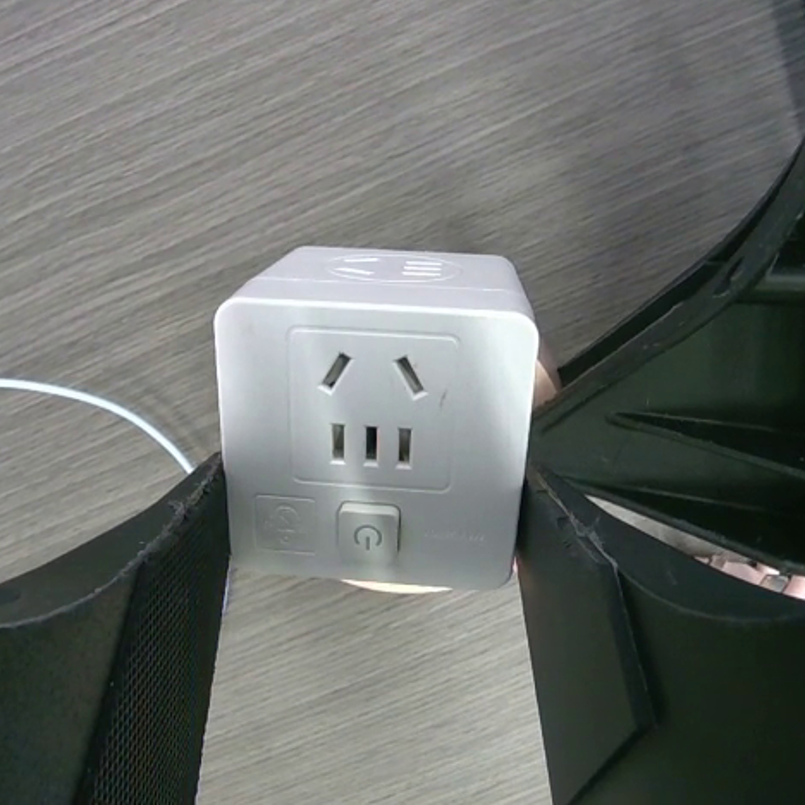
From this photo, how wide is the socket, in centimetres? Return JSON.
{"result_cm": 5.8}
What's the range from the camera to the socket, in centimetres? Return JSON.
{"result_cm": 12.6}
